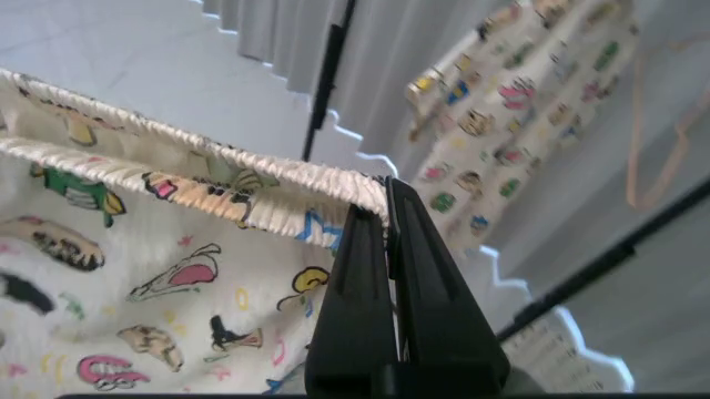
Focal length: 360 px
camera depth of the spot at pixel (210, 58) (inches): 71
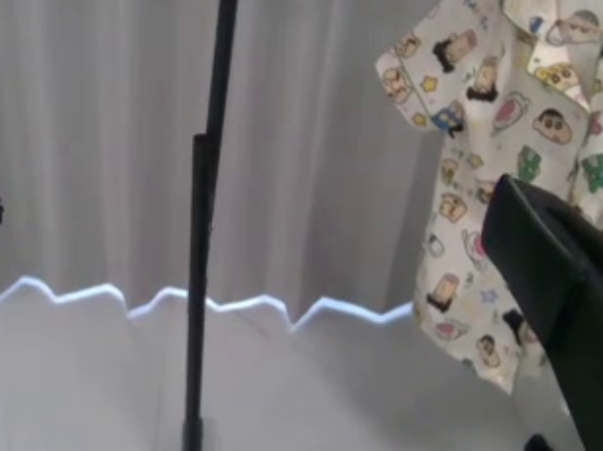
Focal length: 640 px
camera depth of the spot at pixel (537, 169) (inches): 34
